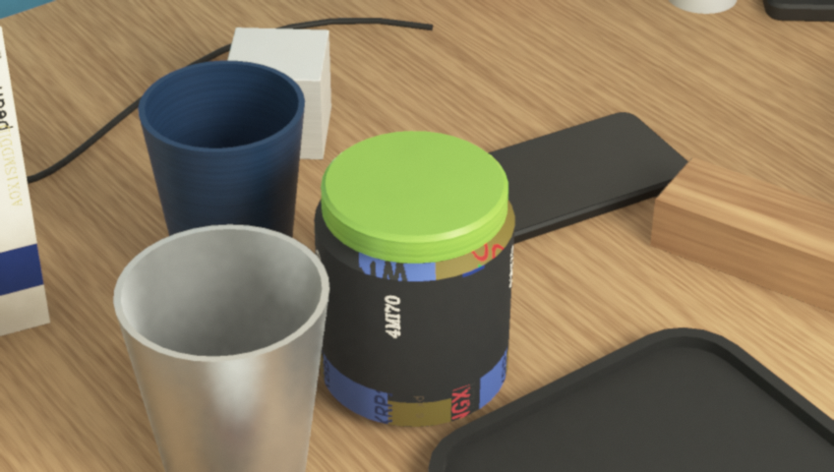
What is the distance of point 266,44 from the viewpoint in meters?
0.956

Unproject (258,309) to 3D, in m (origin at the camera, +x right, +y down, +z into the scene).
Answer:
(-0.070, 0.032, 0.760)

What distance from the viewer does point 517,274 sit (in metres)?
0.880

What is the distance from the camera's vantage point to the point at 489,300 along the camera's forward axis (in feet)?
2.486

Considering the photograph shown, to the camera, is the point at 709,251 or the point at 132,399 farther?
the point at 709,251

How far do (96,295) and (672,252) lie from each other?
0.961 ft

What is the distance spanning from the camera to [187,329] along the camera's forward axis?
75.9 centimetres

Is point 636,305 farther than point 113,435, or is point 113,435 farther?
point 636,305

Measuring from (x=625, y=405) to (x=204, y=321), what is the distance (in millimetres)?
197

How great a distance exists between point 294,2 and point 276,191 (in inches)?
12.11

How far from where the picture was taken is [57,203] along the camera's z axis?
0.927 meters

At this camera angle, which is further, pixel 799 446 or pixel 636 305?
pixel 636 305

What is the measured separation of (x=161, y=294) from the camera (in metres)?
0.742

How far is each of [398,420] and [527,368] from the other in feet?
0.251

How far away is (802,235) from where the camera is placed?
85.5cm

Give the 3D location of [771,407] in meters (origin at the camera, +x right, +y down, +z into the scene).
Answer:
(0.163, 0.079, 0.799)

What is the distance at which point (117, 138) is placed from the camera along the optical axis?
0.976m
